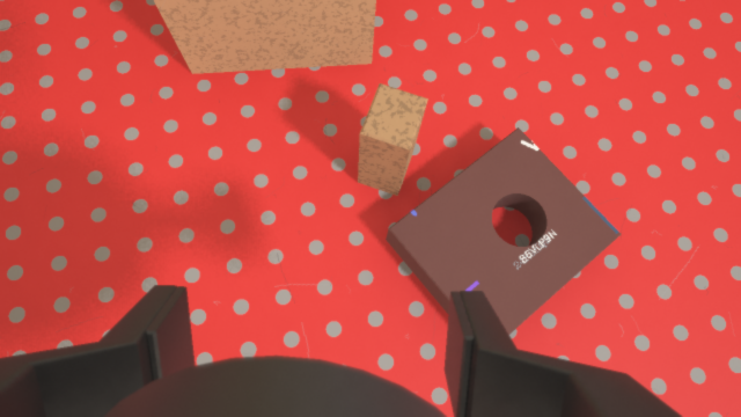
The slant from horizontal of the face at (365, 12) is 90 degrees.
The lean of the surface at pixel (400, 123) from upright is 90 degrees.
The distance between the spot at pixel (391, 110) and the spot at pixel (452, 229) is 2 inches.
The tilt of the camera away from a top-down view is 18 degrees.
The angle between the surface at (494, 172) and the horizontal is 0 degrees.
